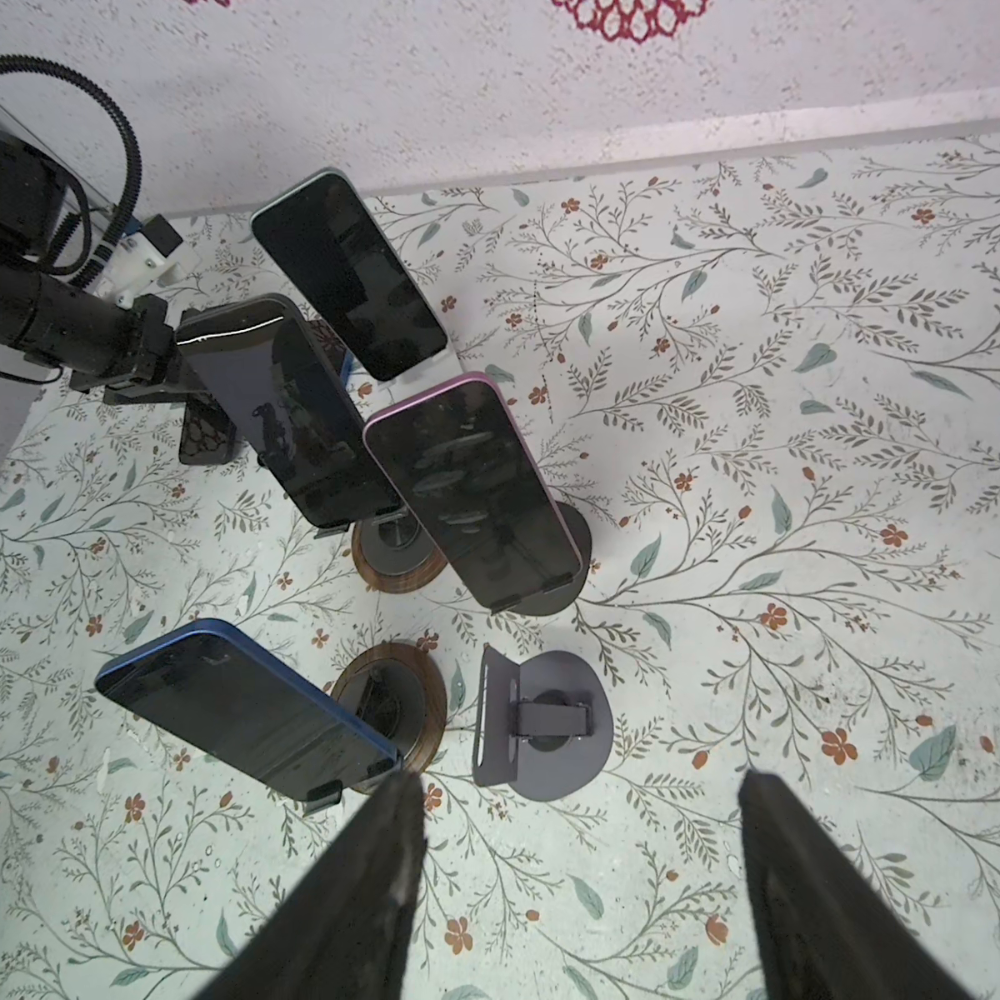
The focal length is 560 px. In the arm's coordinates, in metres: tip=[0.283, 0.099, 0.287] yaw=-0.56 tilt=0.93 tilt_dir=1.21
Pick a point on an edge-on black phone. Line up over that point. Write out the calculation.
Edge-on black phone: pixel (252, 348)
Spot straight below the gripper: (700, 773)
Offset right in the image ≈ -0.209 m
Offset up in the image ≈ 0.201 m
Image right, in the arm's axes = (cos(yaw), sin(yaw)) = (cos(-0.56), sin(-0.56)) = (0.847, -0.531)
Image up, in the arm's axes = (-sin(yaw), cos(yaw)) = (0.531, 0.847)
Move = offset right · image right + offset up · image up = -0.209 · (0.847, -0.531) + 0.201 · (0.531, 0.847) = (-0.070, 0.281) m
Target = tip + move = (0.283, 0.099) + (-0.070, 0.281) = (0.213, 0.380) m
Length of the move = √((-0.070)² + 0.281²) = 0.290 m
Already lined up (within 0.02 m)? 0.290 ≥ 0.02, so no
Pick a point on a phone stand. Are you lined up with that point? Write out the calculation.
Phone stand: pixel (547, 727)
Spot straight below the gripper: (700, 773)
Offset right in the image ≈ -0.080 m
Offset up in the image ≈ 0.024 m
Image right, in the arm's axes = (cos(yaw), sin(yaw)) = (cos(-0.56), sin(-0.56)) = (0.847, -0.531)
Image up, in the arm's axes = (-sin(yaw), cos(yaw)) = (0.531, 0.847)
Move = offset right · image right + offset up · image up = -0.080 · (0.847, -0.531) + 0.024 · (0.531, 0.847) = (-0.055, 0.063) m
Target = tip + move = (0.283, 0.099) + (-0.055, 0.063) = (0.228, 0.162) m
Length of the move = √((-0.055)² + 0.063²) = 0.084 m
Lined up (within 0.02 m)? 0.084 ≥ 0.02, so no
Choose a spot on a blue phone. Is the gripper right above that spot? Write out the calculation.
Blue phone: pixel (202, 682)
Spot straight below the gripper: (700, 773)
Offset right in the image ≈ -0.216 m
Offset up in the image ≈ 0.041 m
Image right, in the arm's axes = (cos(yaw), sin(yaw)) = (cos(-0.56), sin(-0.56)) = (0.847, -0.531)
Image up, in the arm's axes = (-sin(yaw), cos(yaw)) = (0.531, 0.847)
Move = offset right · image right + offset up · image up = -0.216 · (0.847, -0.531) + 0.041 · (0.531, 0.847) = (-0.161, 0.149) m
Target = tip + move = (0.283, 0.099) + (-0.161, 0.149) = (0.122, 0.248) m
Length of the move = √((-0.161)² + 0.149²) = 0.219 m
Lined up (within 0.02 m)? 0.219 ≥ 0.02, so no
